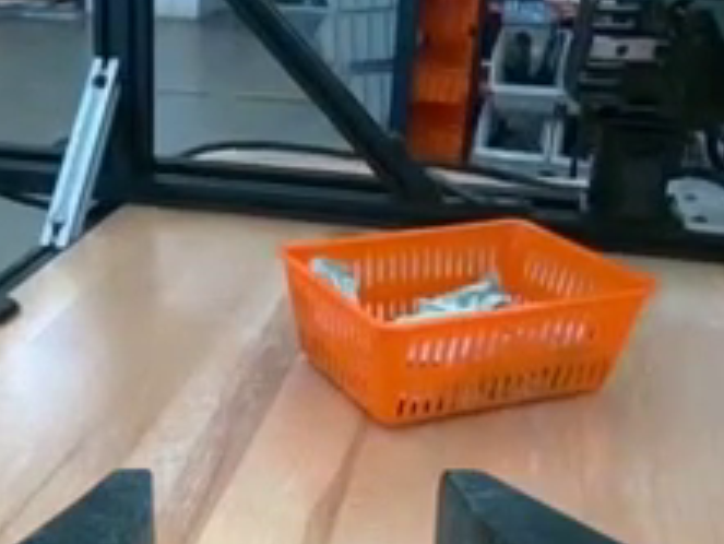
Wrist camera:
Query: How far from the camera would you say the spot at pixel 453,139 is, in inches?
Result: Approximately 105.4 inches.
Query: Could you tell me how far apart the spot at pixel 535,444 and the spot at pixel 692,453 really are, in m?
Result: Approximately 0.067 meters.
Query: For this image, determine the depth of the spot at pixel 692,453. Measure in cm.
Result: Approximately 48.9 centimeters.
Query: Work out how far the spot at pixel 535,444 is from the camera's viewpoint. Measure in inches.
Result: Approximately 19.1 inches.
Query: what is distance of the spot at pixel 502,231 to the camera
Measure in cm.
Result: Approximately 60.2 centimeters.
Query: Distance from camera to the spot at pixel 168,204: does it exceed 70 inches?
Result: No.
